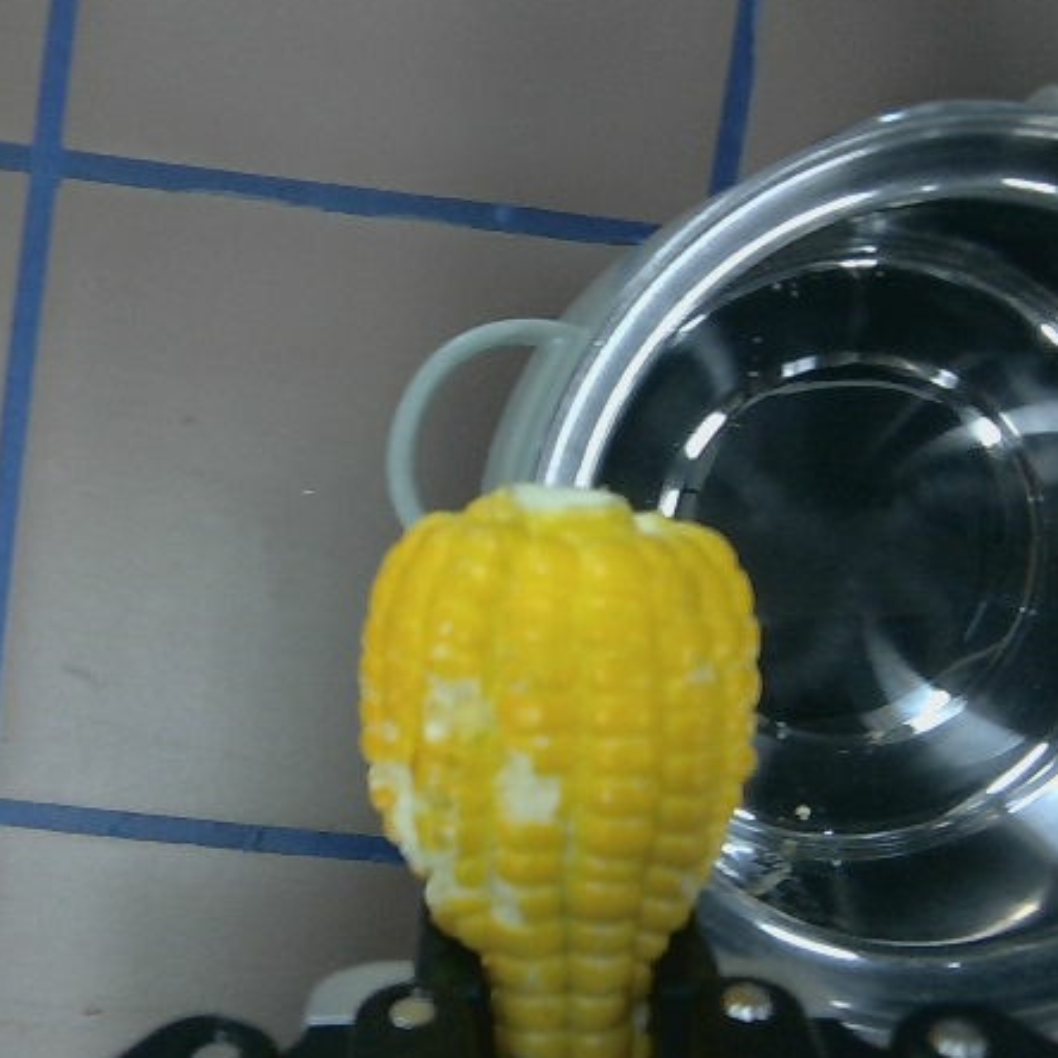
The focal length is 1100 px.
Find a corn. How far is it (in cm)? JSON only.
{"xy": [561, 642], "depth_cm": 12.7}
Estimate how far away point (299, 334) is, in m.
0.39
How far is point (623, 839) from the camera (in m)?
0.12
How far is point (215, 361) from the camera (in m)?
0.39
